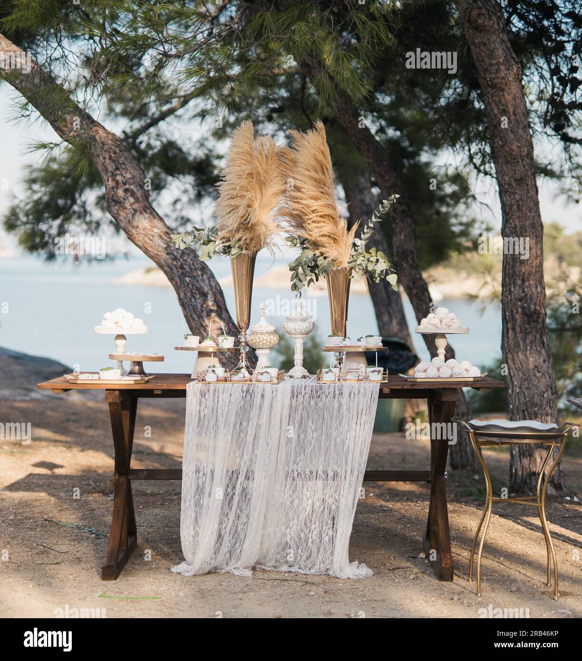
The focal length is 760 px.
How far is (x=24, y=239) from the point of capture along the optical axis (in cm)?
676

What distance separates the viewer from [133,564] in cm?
351

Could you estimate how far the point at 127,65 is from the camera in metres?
4.36

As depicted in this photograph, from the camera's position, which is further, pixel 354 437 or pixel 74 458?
pixel 74 458

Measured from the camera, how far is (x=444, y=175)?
716cm

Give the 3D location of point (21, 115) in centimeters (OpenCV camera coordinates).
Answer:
(-163, -130, 458)

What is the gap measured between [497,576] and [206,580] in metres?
1.29

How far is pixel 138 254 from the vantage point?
7637 mm

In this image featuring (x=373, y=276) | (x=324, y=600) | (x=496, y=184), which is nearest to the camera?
(x=324, y=600)

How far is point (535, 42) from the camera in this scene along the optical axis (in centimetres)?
525

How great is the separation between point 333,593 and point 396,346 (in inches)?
188

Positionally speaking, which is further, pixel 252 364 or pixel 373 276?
pixel 252 364

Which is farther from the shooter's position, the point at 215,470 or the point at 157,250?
the point at 157,250

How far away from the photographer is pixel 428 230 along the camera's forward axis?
7.52 metres

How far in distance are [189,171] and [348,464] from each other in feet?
13.9

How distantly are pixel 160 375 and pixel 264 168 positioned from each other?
1.16 m

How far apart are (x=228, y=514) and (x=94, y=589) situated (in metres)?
0.64

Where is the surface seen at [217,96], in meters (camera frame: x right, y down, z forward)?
(-0.44, -1.40, 4.53)

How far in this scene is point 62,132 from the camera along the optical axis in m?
4.73

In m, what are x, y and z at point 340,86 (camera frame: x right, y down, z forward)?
(0.27, -1.33, 4.11)

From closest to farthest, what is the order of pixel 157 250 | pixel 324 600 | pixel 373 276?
pixel 324 600 < pixel 373 276 < pixel 157 250

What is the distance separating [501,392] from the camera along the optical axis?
9156 mm

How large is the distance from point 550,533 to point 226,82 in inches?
123
